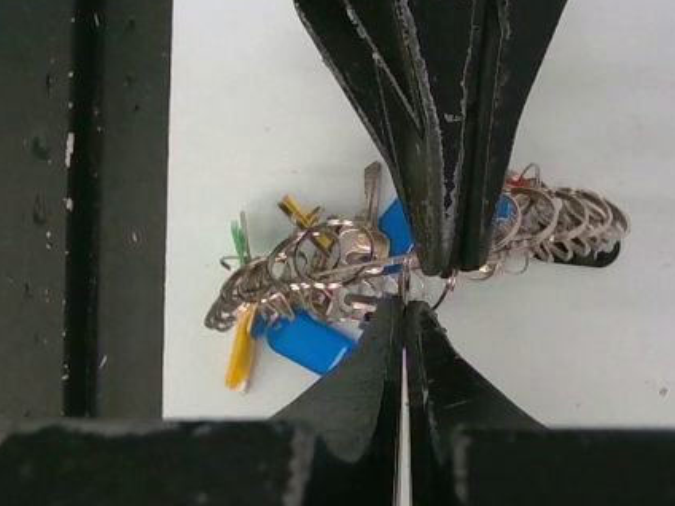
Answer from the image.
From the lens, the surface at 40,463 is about 35 mm away.
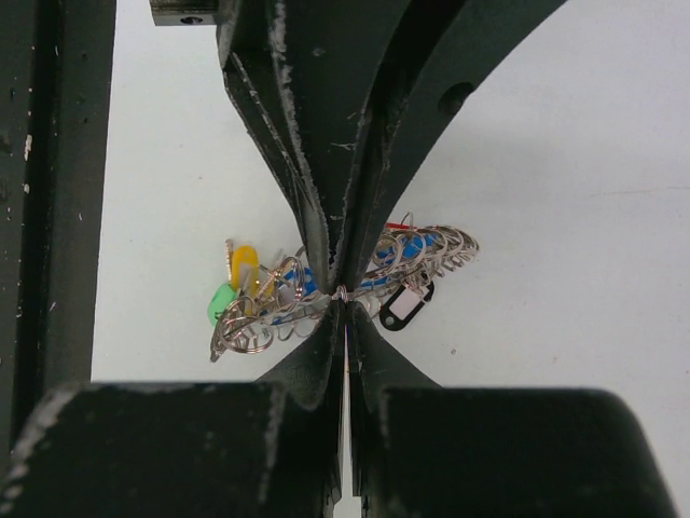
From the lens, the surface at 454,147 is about 307 mm away.
